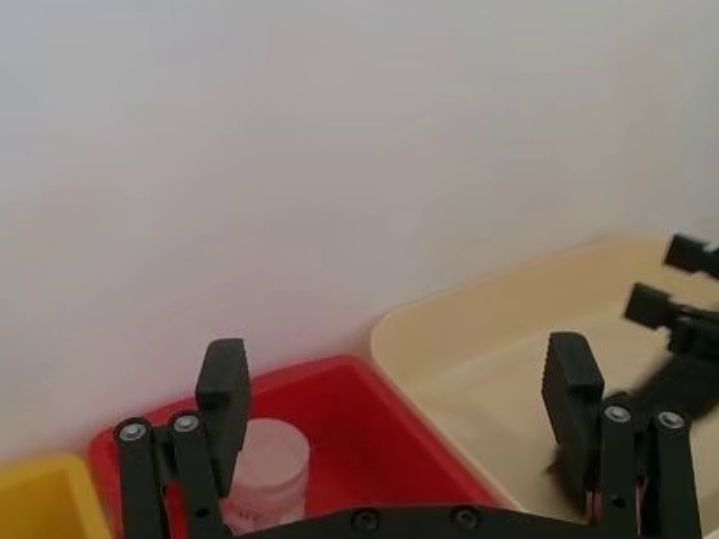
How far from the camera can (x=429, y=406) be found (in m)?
0.555

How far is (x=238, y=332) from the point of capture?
433 millimetres

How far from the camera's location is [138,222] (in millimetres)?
354

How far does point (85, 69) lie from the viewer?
304 millimetres

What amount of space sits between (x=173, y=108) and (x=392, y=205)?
17.2 cm

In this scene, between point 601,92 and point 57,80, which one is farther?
point 601,92

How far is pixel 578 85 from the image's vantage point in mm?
518

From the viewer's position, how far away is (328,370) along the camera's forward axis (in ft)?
1.531

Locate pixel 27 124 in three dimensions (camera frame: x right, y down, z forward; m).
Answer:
(-0.140, -0.061, 0.298)

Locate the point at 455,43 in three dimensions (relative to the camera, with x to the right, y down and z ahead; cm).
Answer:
(5.8, -13.7, 42.6)

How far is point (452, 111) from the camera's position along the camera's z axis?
454mm

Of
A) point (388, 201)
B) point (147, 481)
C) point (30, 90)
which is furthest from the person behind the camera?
point (388, 201)

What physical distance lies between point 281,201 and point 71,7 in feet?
0.503

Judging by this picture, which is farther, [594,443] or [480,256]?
[480,256]

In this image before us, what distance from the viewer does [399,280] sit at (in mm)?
507

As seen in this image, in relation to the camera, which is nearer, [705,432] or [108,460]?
[108,460]

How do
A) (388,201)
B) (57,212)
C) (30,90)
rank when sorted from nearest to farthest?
1. (30,90)
2. (57,212)
3. (388,201)

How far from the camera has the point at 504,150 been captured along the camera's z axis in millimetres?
507

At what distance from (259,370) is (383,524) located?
0.353 metres

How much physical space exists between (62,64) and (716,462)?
53.3cm

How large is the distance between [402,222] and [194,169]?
166mm

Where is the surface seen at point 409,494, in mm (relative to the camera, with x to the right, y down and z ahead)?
(32, 144, 437)
